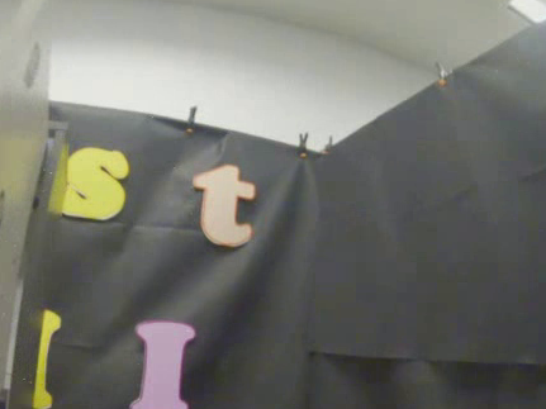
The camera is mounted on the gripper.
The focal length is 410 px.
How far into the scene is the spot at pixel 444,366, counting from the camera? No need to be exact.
Approximately 72 cm.
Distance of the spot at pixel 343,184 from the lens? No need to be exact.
Looks like 115 cm.
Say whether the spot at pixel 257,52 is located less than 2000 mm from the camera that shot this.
yes
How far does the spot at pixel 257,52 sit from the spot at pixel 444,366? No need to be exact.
Approximately 139 cm.
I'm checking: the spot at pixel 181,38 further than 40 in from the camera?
yes
